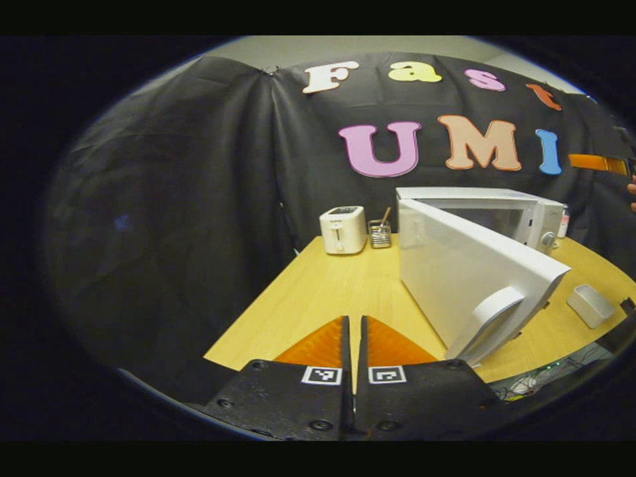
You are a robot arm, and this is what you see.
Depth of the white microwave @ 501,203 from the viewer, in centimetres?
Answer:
31.0
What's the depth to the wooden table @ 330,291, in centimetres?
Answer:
50.2
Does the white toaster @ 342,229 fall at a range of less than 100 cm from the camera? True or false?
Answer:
True.
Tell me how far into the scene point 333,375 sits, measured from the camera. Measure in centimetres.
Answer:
6.5
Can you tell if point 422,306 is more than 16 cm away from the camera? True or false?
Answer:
True.
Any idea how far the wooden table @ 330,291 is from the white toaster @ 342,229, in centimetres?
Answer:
25.6
